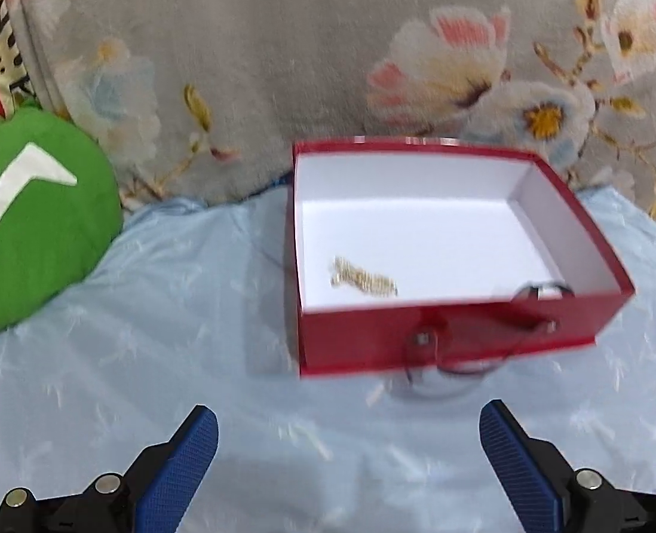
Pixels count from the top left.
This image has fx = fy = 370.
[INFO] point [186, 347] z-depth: 33.0cm.
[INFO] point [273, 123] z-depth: 45.7cm.
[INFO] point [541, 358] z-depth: 31.7cm.
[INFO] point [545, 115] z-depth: 42.8cm.
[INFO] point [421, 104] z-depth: 43.6cm.
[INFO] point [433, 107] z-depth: 43.8cm.
